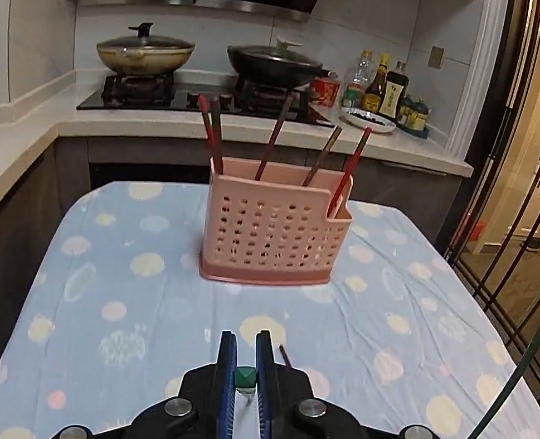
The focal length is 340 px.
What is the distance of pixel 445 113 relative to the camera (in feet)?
3.95

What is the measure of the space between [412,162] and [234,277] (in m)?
0.81

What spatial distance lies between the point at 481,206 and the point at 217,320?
111.5cm

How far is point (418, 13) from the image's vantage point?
1306 mm

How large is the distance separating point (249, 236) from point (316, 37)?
122.5 centimetres

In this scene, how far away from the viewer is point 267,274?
17.66 inches

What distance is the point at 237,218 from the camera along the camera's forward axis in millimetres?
397

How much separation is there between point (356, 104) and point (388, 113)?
0.502 ft

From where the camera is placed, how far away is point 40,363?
10.51 inches

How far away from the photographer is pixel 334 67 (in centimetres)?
139.8

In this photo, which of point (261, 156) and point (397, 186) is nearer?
point (261, 156)

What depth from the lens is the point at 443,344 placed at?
416mm

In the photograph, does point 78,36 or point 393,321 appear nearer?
point 393,321

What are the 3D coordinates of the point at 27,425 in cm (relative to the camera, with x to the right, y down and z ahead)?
(-21.7, 18.2, 20.9)

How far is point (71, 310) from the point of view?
13.26 inches

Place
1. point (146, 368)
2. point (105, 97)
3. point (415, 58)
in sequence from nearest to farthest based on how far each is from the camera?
point (146, 368)
point (105, 97)
point (415, 58)

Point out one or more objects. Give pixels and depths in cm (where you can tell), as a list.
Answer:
- green chopstick (245, 379)
- pink perforated utensil holder (276, 238): 41.9 cm
- dotted blue tablecloth (134, 313): 35.8 cm

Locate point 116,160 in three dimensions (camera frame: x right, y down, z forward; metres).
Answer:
(-0.401, -0.163, 0.831)
